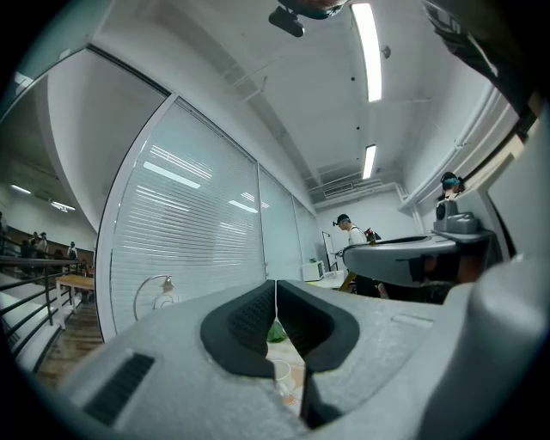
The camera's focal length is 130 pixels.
Relative to point x=314, y=259, how far back does point x=319, y=160 sit? Round it. Answer: 3 ft more distance.
How far away from the viewer does point x=269, y=110 sit? Round it. Answer: Depth: 6 ft.
Hey, which is nearer the camera, point x=315, y=143 or point x=193, y=175? Answer: The closer one is point x=193, y=175.
How much is the distance from point x=314, y=259 to point x=319, y=160? Round it. Answer: Somewhere around 8 ft.
